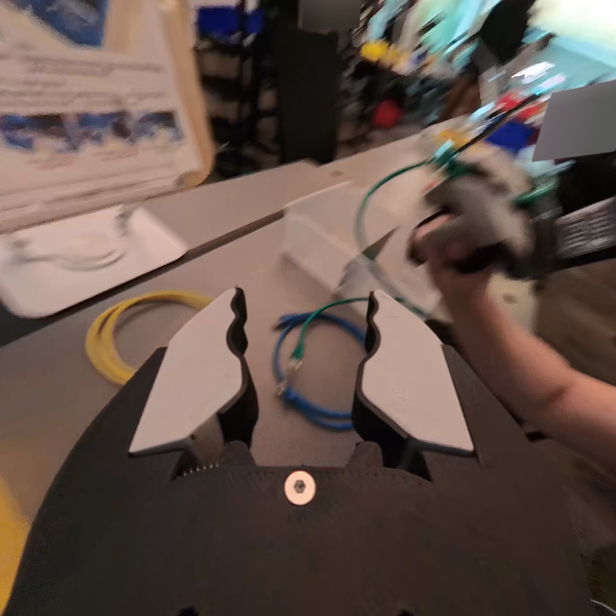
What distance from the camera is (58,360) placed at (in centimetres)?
29.4

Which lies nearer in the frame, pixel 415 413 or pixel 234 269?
pixel 415 413

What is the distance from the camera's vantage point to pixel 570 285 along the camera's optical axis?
2.322 meters

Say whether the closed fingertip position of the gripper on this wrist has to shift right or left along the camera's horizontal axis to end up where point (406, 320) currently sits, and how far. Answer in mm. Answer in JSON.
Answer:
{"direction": "right", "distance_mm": 39}

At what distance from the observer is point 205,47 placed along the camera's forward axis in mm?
2112

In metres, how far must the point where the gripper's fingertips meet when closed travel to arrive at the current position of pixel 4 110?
0.303

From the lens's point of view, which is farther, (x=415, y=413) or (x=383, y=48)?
(x=383, y=48)

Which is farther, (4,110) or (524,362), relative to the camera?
(524,362)

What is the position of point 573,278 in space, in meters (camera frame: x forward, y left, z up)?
(2.423, -2.486, 0.275)

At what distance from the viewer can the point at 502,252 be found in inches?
7.32

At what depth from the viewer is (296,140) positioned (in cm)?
94.0

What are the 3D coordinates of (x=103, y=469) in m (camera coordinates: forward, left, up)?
(0.056, 0.045, -0.035)

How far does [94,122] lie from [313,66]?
931 mm

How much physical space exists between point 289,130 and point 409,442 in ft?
3.447

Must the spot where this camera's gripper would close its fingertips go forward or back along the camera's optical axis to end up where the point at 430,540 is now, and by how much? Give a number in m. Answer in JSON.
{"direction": "back", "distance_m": 0.101}

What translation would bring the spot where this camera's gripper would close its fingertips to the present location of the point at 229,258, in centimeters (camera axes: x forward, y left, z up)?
(32.0, 14.1, 7.9)

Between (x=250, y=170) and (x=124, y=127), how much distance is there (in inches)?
76.33

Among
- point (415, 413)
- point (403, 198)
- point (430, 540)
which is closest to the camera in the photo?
point (430, 540)

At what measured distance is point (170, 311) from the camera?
1.208 feet

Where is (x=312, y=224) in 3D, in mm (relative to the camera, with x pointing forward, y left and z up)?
(420, -8, 135)

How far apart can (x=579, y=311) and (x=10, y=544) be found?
3.071m

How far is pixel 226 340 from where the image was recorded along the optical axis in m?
0.092

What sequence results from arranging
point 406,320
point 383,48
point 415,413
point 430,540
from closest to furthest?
point 430,540
point 415,413
point 406,320
point 383,48

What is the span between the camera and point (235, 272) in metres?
0.448

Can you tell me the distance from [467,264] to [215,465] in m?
0.223

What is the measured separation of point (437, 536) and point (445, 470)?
15 millimetres

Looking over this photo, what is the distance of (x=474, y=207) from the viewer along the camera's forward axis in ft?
0.531
